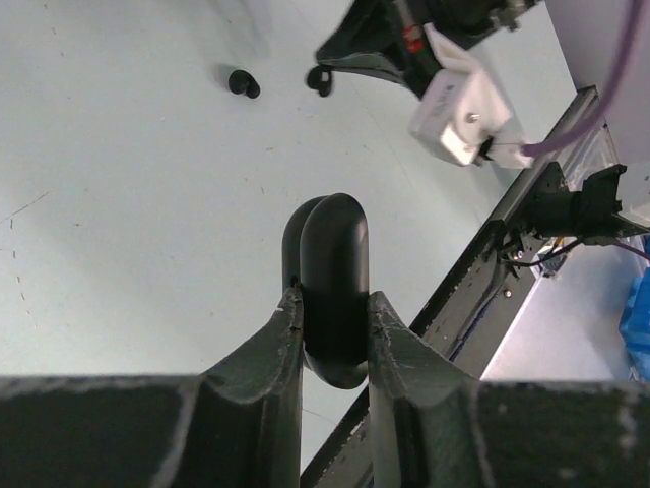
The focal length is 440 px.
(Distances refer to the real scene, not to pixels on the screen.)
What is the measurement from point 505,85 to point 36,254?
1.893 ft

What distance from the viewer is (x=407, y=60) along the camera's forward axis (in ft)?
0.87

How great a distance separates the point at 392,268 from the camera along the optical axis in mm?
467

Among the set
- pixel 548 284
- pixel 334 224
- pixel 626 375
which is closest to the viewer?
pixel 334 224

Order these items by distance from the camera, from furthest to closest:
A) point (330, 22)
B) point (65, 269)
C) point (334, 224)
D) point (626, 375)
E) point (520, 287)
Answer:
point (626, 375), point (520, 287), point (330, 22), point (65, 269), point (334, 224)

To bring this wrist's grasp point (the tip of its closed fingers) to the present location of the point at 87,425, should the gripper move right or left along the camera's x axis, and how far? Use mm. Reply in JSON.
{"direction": "left", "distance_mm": 24}

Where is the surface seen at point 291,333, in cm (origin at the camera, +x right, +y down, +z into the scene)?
(-0.8, 2.2, 10.6)

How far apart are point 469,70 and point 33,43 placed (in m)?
0.27

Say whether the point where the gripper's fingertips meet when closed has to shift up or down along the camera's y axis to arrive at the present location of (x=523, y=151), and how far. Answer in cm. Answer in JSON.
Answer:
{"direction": "up", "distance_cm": 7.3}

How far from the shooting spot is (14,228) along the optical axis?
11.11 inches

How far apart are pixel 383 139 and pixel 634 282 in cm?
69.6

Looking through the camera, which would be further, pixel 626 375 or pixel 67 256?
pixel 626 375

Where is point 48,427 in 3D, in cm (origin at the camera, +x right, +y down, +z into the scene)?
(-2.1, 1.4, 3.3)

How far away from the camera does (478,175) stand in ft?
1.82

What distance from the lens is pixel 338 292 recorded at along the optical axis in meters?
0.14

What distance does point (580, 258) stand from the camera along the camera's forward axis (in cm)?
70.8

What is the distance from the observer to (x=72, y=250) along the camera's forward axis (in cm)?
30.0

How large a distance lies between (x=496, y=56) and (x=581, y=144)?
0.829 feet

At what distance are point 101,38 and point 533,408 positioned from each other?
36.3 centimetres

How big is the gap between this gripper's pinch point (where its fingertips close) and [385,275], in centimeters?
31.7

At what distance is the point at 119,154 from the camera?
12.47 inches

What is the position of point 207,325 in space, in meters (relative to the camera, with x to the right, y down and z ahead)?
(-0.093, 0.065, 0.351)

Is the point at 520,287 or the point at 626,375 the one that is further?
the point at 626,375

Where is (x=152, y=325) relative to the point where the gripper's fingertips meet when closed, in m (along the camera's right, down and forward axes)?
(-0.133, 0.041, 0.179)

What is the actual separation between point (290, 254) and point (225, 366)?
0.07 meters

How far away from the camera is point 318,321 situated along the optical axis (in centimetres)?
13.9

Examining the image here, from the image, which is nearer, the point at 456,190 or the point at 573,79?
the point at 456,190
